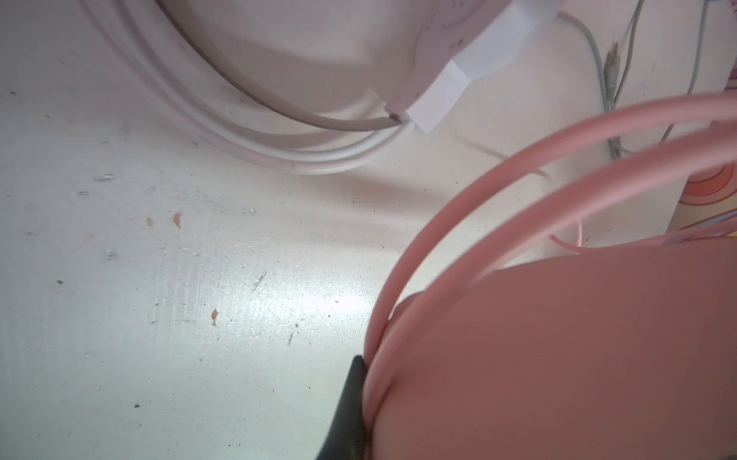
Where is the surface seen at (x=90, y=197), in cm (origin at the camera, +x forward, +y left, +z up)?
(12.9, 14.1, 1.3)

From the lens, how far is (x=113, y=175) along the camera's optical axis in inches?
5.15

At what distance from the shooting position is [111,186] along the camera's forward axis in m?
0.13

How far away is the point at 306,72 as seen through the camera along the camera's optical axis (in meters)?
0.16

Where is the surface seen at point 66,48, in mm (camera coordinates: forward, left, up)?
(114, 134, 73)

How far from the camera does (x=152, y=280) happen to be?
0.491ft

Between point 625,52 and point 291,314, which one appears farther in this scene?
point 625,52

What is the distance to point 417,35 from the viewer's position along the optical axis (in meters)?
0.18

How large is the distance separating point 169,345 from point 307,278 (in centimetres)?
9.1

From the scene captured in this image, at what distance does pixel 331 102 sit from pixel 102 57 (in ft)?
0.36

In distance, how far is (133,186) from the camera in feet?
0.45

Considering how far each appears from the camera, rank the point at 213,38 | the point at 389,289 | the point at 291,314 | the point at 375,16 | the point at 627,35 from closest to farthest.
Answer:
the point at 389,289 → the point at 213,38 → the point at 375,16 → the point at 291,314 → the point at 627,35

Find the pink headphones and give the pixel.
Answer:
(559, 358)

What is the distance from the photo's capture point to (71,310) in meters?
0.14

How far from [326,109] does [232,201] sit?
0.08 meters

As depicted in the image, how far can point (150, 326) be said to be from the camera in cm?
15.5

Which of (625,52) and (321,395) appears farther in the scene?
(625,52)

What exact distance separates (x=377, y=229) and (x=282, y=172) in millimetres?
84
